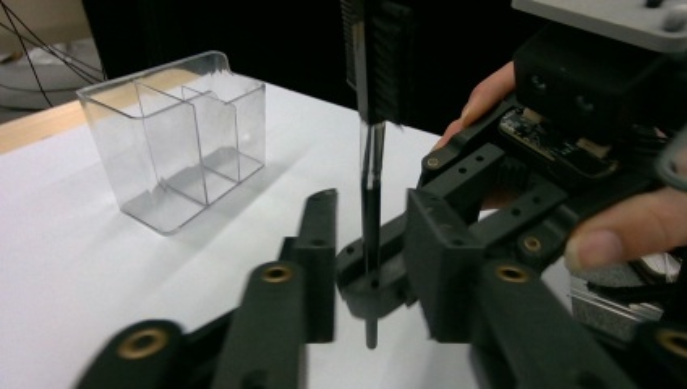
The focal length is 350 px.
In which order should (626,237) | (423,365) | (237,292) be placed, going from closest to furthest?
(626,237) < (423,365) < (237,292)

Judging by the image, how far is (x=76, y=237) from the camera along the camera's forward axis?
0.859 feet

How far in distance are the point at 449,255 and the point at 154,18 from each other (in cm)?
136.2

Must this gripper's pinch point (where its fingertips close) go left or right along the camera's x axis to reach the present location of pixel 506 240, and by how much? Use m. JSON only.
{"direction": "right", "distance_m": 0.049}

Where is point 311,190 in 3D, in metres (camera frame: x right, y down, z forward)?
(-0.030, -0.004, 0.341)

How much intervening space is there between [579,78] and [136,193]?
276mm

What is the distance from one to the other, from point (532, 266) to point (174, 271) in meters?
0.228

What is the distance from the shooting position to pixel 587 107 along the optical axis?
4.63 inches

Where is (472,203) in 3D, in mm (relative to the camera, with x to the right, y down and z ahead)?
(57, 4, 156)

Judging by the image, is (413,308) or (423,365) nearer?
(423,365)

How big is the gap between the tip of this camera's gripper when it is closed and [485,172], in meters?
0.064

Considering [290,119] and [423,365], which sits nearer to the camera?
[423,365]

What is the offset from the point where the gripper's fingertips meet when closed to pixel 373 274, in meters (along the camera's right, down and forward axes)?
(0.001, 0.021, 0.010)

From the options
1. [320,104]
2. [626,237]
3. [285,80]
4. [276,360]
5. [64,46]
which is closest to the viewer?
[276,360]

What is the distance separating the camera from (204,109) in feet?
0.836

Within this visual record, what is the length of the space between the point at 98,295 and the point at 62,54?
1588 millimetres

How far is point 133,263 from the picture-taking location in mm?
250

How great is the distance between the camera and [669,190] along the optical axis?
0.123 metres

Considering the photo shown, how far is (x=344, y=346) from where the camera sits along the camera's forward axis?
0.223m

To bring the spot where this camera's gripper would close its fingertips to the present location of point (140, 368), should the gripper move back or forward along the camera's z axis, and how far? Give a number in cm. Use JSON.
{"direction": "back", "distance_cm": 6.5}

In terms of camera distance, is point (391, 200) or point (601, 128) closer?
point (601, 128)

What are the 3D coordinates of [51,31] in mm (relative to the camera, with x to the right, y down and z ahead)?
(-1068, -596, 1276)

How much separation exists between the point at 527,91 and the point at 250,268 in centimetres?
21.0

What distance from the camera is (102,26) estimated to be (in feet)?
3.699

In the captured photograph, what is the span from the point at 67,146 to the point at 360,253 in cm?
36.0

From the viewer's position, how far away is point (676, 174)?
0.122m

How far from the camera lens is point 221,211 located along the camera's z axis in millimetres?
303
